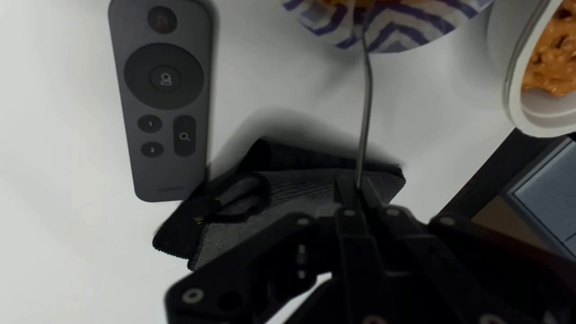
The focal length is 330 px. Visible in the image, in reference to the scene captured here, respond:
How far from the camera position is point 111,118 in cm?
18.9

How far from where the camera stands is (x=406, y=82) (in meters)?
0.23

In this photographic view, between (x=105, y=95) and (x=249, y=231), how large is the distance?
0.15 m

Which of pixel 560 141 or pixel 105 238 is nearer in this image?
pixel 105 238

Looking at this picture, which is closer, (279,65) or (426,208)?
(279,65)

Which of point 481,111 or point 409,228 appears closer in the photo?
point 409,228

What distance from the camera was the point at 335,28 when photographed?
15.2 cm

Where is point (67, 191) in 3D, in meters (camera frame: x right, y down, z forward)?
(-0.146, 0.019, 0.217)

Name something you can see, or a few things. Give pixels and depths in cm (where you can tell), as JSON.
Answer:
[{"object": "grey remote", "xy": [164, 90], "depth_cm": 17.9}, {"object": "small bowl", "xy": [405, 27], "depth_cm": 16.0}, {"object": "spoon", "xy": [367, 99]}]

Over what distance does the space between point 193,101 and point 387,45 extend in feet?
0.36

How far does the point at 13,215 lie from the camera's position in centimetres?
21.8

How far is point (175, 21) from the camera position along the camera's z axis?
158 millimetres

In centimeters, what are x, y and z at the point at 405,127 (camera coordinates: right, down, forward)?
(9.1, -2.9, 26.2)

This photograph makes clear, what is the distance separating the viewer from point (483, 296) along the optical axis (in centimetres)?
7.6

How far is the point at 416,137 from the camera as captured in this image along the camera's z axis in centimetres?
27.4

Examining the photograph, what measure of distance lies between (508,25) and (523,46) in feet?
0.10

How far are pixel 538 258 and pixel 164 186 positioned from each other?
0.21 m

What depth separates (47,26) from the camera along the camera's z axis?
151 millimetres
